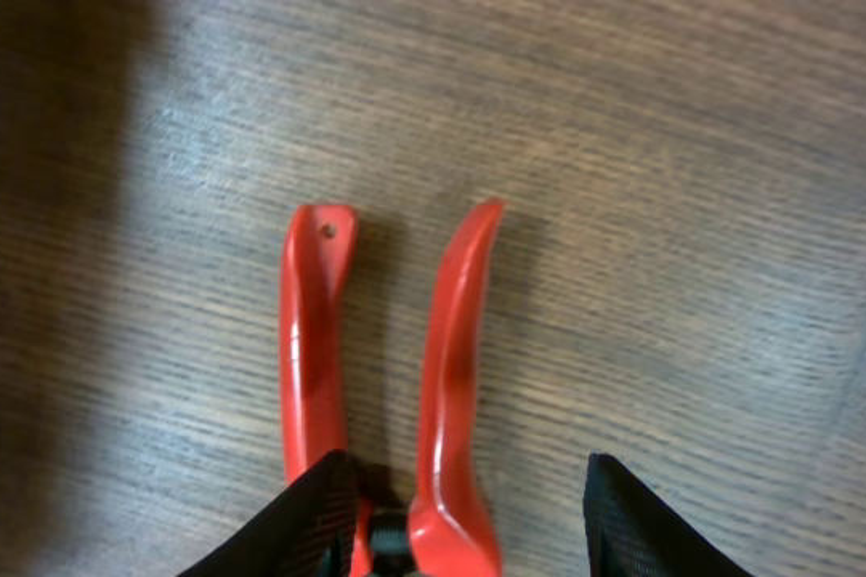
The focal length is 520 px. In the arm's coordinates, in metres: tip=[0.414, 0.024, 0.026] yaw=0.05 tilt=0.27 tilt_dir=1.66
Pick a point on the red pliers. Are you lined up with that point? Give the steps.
Red pliers: pixel (453, 544)
Spot straight below the gripper: (472, 425)
Error right in the picture ≈ -0.004 m
Error up in the picture ≈ -0.030 m
Picture right, in the arm's axes = (cos(yaw), sin(yaw)) = (cos(0.05), sin(0.05)) = (0.999, 0.050)
Picture up, in the arm's axes = (-sin(yaw), cos(yaw)) = (-0.050, 0.999)
Move = error right × picture right + error up × picture up = -0.004 × (0.999, 0.050) + (-0.030) × (-0.050, 0.999) = (-0.002, -0.030) m
Target = tip + move = (0.414, 0.024) + (-0.002, -0.030) = (0.412, -0.006) m
Length of the move = √((-0.002)² + (-0.030)²) = 0.030 m
Lined up (within 0.02 m)? 0.030 ≥ 0.02, so no
